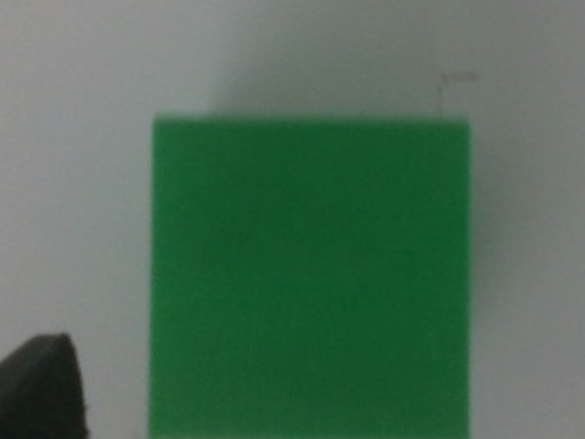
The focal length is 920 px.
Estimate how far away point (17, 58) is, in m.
0.193
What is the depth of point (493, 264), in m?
0.192
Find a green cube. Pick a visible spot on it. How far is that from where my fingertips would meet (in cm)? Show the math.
Where the fingertips would meet: pixel (373, 402), depth ≈ 11.9 cm
Green cube: pixel (309, 333), depth ≈ 14.3 cm
Forward = object depth - fingertip depth = 14.3 - 11.9 = 2.4 cm
Right of the fingertips ≈ -0.9 cm
Down from the fingertips ≈ -0.5 cm
Distance = sqrt(forward^2 + right^2 + down^2) = sqrt(2.4^2 + (-0.9)^2 + (-0.5)^2) = 2.6 cm
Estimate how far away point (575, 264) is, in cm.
19.1
